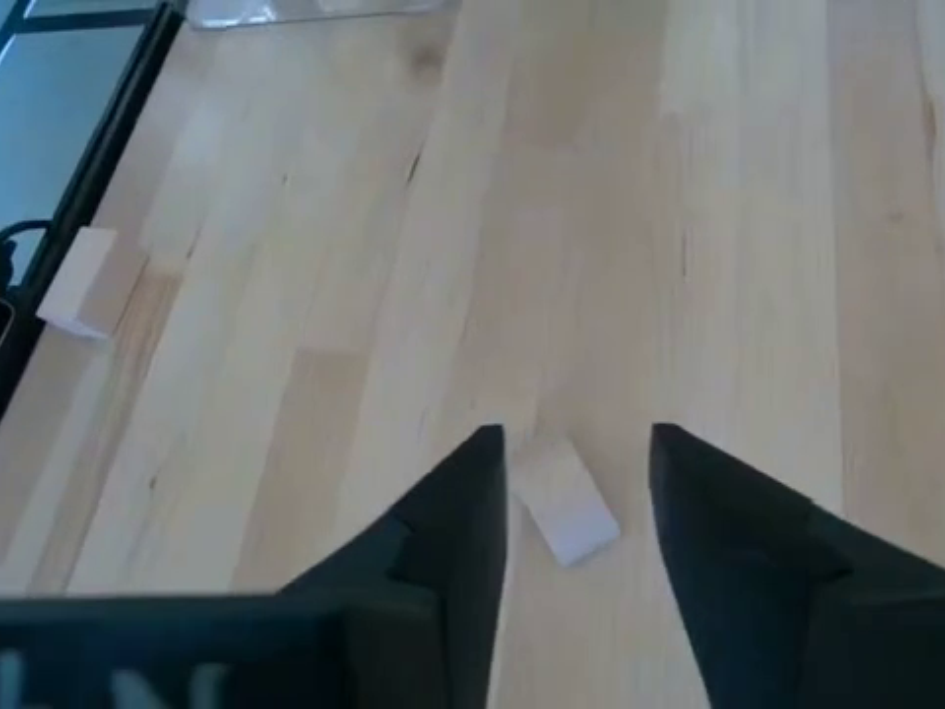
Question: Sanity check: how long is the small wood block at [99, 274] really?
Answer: Estimated 65 millimetres.

